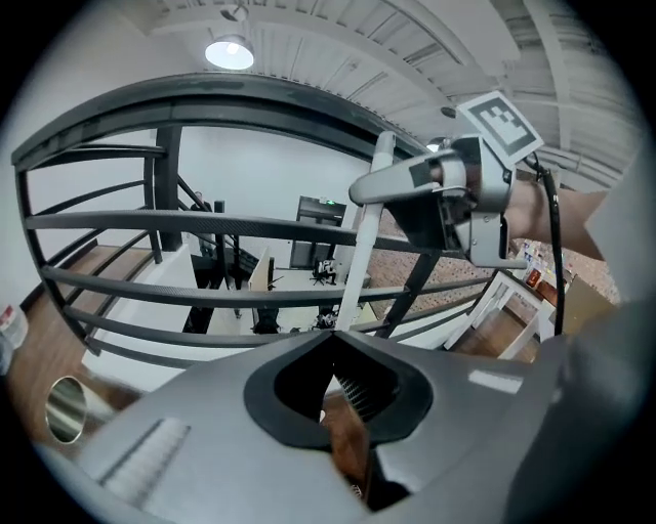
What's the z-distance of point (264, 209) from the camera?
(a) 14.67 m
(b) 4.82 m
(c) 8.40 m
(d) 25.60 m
b
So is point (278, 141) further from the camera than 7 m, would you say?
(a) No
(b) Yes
a
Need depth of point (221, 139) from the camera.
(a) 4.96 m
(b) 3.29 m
b
